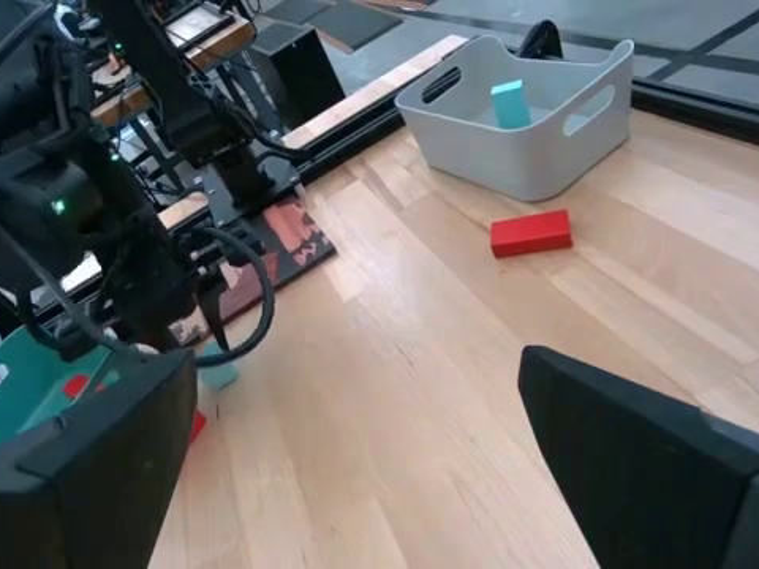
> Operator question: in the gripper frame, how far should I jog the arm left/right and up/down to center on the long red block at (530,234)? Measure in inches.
Right: 6.4 inches / down: 2.2 inches
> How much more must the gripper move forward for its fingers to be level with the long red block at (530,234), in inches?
11.9 inches
